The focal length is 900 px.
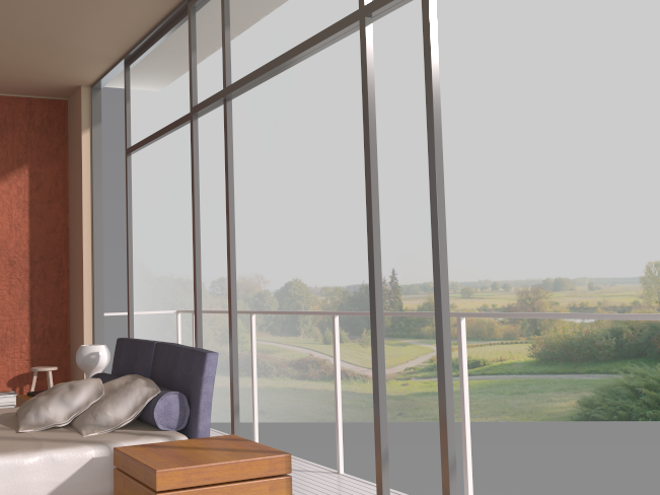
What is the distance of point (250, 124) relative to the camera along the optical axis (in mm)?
25536

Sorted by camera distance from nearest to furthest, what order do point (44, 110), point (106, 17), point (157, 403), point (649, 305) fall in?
1. point (157, 403)
2. point (106, 17)
3. point (44, 110)
4. point (649, 305)

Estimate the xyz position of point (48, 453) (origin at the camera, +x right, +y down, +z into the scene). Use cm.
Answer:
(-122, 89, 391)

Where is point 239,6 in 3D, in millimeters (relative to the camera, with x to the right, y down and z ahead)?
(-614, -1638, 6062)

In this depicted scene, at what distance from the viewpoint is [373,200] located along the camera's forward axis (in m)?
3.78

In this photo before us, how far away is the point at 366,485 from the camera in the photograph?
209 inches

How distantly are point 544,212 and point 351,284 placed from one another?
554 centimetres

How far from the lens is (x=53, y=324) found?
8471mm

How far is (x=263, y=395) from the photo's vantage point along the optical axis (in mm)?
25132

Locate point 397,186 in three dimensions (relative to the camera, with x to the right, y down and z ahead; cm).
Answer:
(186, -168, 2461)

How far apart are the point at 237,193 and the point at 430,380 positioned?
748cm

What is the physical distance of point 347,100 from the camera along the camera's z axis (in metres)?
25.0

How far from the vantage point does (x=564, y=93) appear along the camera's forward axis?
23816 millimetres

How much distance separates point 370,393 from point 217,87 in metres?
9.67

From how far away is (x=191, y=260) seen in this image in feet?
84.4

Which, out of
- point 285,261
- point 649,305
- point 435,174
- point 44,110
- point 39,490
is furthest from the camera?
point 285,261

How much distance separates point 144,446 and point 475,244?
68.1 feet

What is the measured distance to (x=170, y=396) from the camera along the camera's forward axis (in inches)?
172

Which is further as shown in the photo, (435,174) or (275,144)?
(275,144)

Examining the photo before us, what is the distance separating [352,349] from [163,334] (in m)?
5.49

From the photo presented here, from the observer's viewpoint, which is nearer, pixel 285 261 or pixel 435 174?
pixel 435 174

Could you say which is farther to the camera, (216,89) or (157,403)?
(216,89)

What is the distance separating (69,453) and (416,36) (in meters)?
22.1
